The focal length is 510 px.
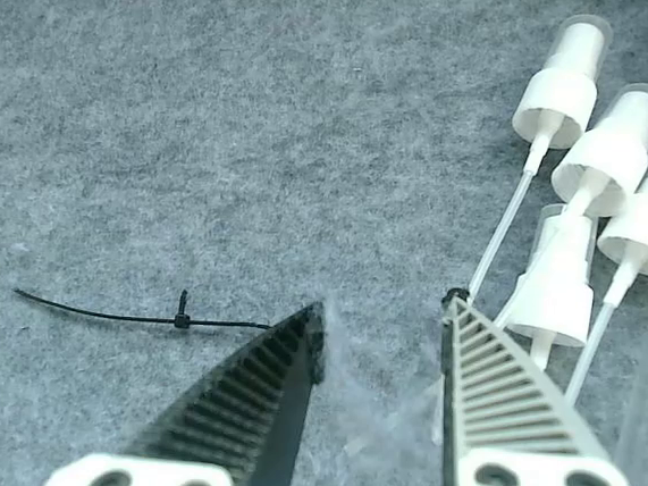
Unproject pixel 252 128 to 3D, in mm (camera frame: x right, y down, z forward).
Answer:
(-28, -45, 205)

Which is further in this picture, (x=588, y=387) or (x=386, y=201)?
(x=386, y=201)

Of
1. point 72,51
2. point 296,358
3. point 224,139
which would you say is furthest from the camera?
point 72,51

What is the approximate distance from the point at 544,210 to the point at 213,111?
13.2 centimetres

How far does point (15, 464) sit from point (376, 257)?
0.155m

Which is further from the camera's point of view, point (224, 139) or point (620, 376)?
point (224, 139)

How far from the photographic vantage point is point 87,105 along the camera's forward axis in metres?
0.225

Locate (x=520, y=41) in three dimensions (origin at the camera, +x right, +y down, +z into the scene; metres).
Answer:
(0.073, -0.075, 0.189)

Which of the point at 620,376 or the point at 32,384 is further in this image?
the point at 32,384

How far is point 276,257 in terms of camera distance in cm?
19.0

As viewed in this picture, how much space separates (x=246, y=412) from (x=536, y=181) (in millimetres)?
131

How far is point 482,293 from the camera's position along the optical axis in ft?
0.562

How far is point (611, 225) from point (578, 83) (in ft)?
0.151

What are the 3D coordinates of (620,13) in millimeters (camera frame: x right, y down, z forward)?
(108, -84, 183)

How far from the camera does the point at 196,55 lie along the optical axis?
219 mm

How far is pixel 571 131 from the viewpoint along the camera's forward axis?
16.3cm

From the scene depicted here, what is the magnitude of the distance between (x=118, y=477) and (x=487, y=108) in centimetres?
16.5

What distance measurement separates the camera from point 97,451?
188 mm

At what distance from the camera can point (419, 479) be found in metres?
0.162

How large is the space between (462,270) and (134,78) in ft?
0.522

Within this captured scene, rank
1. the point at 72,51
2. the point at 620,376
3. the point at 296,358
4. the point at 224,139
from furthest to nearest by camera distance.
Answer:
the point at 72,51 → the point at 224,139 → the point at 620,376 → the point at 296,358

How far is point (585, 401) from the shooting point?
0.157 m

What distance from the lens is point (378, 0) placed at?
0.674 ft
